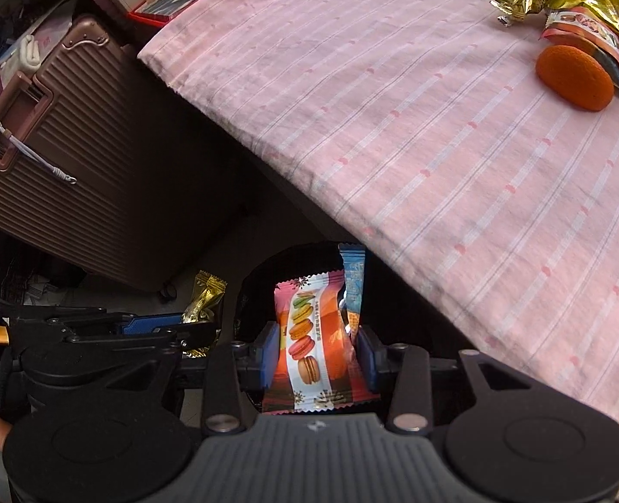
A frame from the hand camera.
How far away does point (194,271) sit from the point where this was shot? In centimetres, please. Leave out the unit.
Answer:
102.9
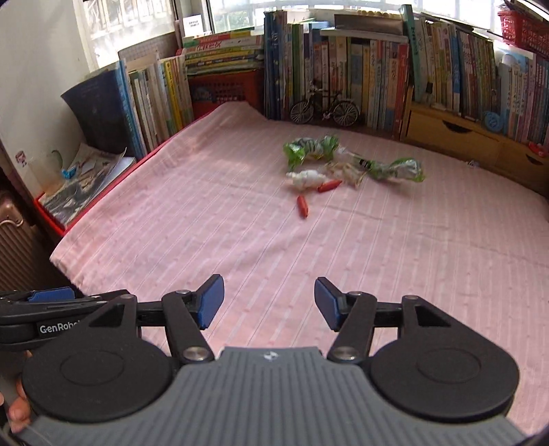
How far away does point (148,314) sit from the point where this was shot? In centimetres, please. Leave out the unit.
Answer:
8.3
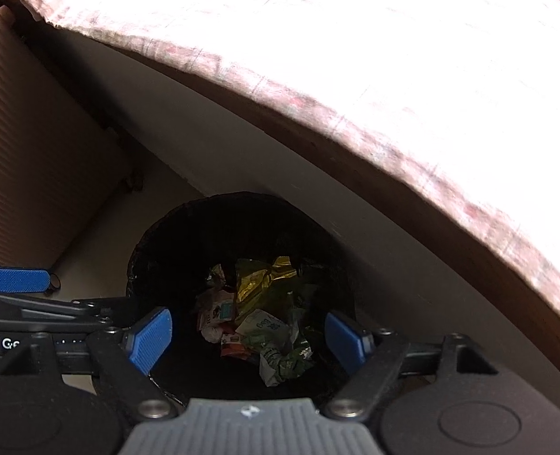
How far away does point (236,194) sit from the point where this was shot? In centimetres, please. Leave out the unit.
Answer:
42.2
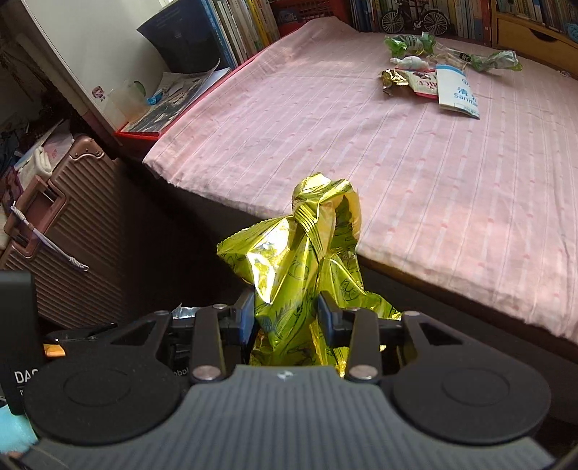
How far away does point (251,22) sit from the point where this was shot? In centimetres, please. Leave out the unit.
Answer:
55.1
